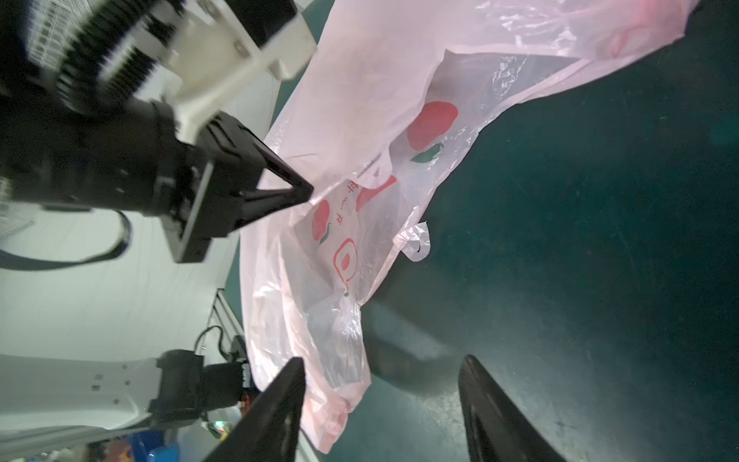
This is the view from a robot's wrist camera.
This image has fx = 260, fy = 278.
Report the depth value at the spot at 668,175. Answer in a sentence. That's 14.4 cm.
Report the depth value at the spot at 253,64. Answer in a sentence. That's 14.6 cm.
Report the depth value at the spot at 676,409. Answer in a sentence. That's 12.5 cm.
Report the depth value at the spot at 297,176. Answer in a sentence. That's 21.3 cm.
Report the depth value at the spot at 625,403. Answer in a sentence. That's 13.6 cm.
Report the depth value at the spot at 670,293. Answer in a sentence. That's 13.4 cm.
From where this photo was taken, how far away is the spot at 551,245? Answer in a sentence. It's 17.6 cm away.
Say how far the spot at 551,245 is from the spot at 668,175. Tell me briefly. About 6.7 cm, straight-line.
